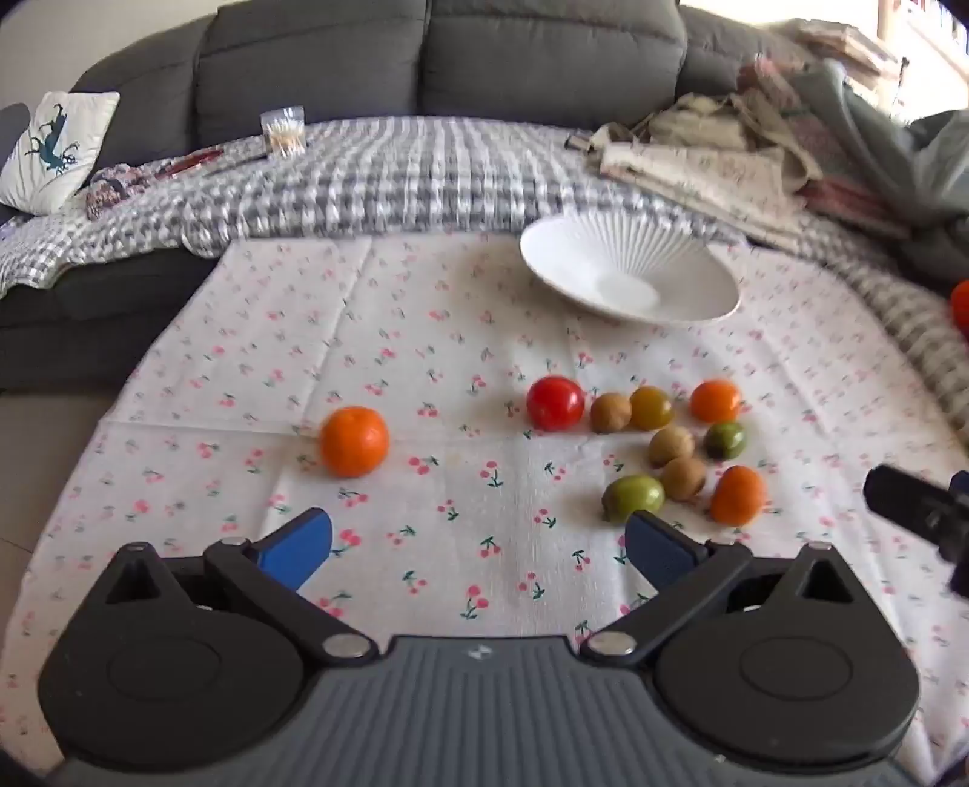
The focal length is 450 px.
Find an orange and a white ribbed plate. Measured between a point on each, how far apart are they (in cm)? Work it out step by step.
Orange: pixel (355, 438), depth ≈ 24.4 cm
White ribbed plate: pixel (624, 266), depth ≈ 43.8 cm
Offset in the image plane ≈ 27.4 cm
Depth offset = 43.8 - 24.4 = 19.4 cm
Straight-line distance = sqrt(offset in the image plane^2 + depth offset^2) = sqrt(27.4^2 + 19.4^2) = 33.6 cm
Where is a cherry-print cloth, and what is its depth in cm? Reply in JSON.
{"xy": [479, 528], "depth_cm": 23.9}
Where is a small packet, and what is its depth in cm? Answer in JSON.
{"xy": [284, 126], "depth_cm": 55.6}
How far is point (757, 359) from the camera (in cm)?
35.4
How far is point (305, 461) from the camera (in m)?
0.27
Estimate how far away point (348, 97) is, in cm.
78.9
